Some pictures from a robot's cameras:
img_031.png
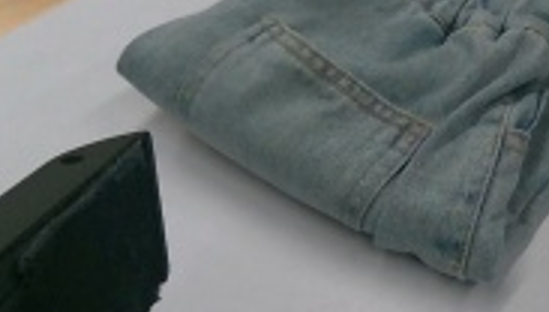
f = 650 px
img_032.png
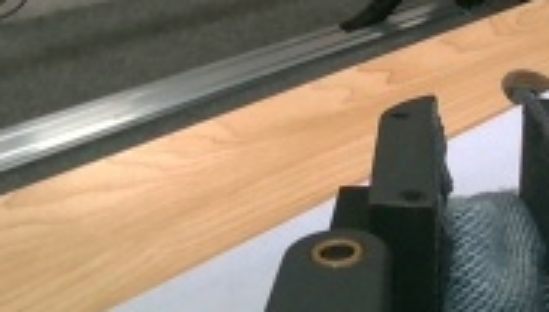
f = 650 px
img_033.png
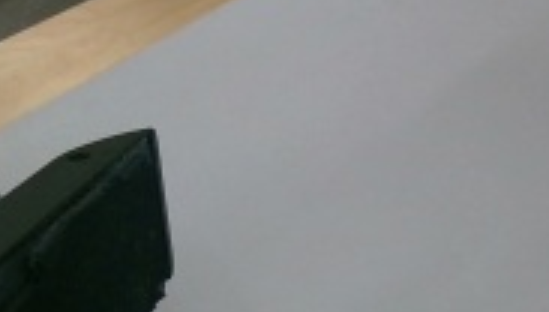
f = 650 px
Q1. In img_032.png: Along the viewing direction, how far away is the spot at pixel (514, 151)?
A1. I'd estimate 390 millimetres.

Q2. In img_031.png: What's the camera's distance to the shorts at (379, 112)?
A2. Somewhere near 264 millimetres.

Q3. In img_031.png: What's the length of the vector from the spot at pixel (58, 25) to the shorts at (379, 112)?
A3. Straight line: 244 millimetres.

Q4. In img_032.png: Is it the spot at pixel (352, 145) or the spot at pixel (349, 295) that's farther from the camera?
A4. My answer is the spot at pixel (352, 145).

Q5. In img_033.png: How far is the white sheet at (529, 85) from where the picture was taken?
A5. 346 millimetres from the camera.

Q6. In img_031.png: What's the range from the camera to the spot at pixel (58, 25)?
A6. Estimated at 427 millimetres.

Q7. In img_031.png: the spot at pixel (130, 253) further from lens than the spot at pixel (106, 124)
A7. No

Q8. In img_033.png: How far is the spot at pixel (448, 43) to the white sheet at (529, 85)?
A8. roughly 58 millimetres

